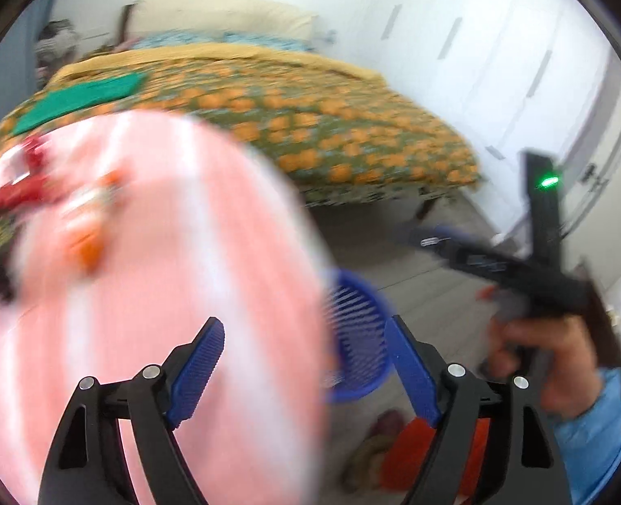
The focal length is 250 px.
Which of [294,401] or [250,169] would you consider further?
[250,169]

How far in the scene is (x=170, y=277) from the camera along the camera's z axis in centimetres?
15.7

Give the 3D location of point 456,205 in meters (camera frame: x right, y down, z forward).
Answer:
(1.029, -0.333, 1.534)

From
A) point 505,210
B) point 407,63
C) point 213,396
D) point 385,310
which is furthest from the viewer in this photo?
point 407,63

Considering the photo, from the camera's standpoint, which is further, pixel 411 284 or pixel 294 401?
pixel 411 284

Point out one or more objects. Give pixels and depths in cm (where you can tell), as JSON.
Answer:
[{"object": "red wrapper", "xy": [16, 189]}, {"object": "green cloth", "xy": [82, 95]}, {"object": "orange-patterned cover", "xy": [326, 119], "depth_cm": 54.3}, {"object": "orange packet", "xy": [88, 242]}, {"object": "pink striped cloth", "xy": [143, 270], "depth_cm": 15.3}, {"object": "basket", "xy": [355, 311], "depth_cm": 52.5}]

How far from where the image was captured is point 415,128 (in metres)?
0.735

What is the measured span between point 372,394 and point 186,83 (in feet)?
3.041

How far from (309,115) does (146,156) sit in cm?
39.8

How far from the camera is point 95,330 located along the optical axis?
0.112m

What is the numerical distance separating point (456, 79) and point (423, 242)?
2.032 m

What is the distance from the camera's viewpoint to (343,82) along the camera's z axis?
0.887 meters

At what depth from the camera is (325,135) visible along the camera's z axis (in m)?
0.535

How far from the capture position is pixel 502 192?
1317 mm

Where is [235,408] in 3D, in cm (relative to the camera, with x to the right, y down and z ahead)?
(-4.2, 8.8, 11.6)

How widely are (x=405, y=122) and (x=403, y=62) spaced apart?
1661 millimetres

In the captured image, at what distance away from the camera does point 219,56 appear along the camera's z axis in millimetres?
787

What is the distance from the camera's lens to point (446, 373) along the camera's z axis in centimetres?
6.7
